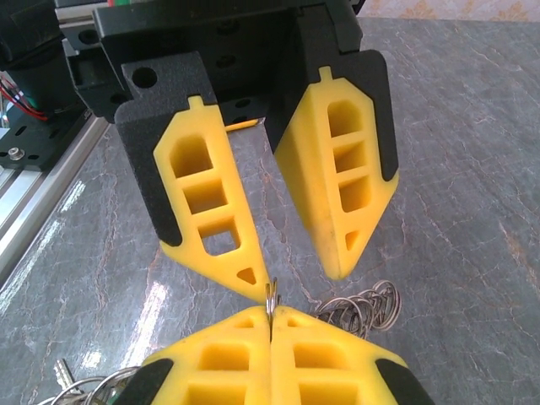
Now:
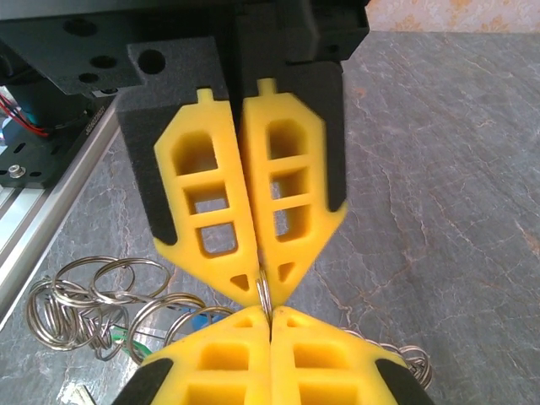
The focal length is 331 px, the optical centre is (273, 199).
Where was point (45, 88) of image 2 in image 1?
[42, 73]
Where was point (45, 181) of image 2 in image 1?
[42, 164]
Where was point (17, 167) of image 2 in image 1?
[16, 150]
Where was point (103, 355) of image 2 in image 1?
[83, 333]
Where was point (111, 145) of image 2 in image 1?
[107, 131]
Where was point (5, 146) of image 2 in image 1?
[8, 128]
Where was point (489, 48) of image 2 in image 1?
[501, 38]
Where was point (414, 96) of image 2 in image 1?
[414, 89]
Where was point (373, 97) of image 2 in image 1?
hidden
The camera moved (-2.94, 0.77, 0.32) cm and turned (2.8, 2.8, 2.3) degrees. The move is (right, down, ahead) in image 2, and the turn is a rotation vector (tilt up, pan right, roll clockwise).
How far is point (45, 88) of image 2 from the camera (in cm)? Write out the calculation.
In image 1: (42, 73)
Lens distortion: small
With the camera's turn undone = (42, 73) rotated by (-2.8, -2.8, -2.3) degrees = (17, 97)
Disparity in x = 17 - 45 = -28 px
Pixels from centre = 17 - 273 = -256 px
Depth = (focal length * move right - pixels from centre * move ahead) / disparity = (331 * (-2.94) - (-256) * 0.32) / (-28) = (-973.14 - (-81.92)) / (-28) = -891.22 / (-28) = 31.8 cm
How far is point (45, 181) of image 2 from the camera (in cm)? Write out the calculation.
In image 1: (42, 164)
Lens distortion: small
With the camera's turn undone = (42, 164) rotated by (-2.8, -2.8, -2.3) degrees = (17, 189)
Disparity in x = 17 - 45 = -28 px
Pixels from centre = 17 - 273 = -256 px
Depth = (focal length * move right - pixels from centre * move ahead) / disparity = (331 * (-2.94) - (-256) * 0.32) / (-28) = (-973.14 - (-81.92)) / (-28) = -891.22 / (-28) = 31.8 cm
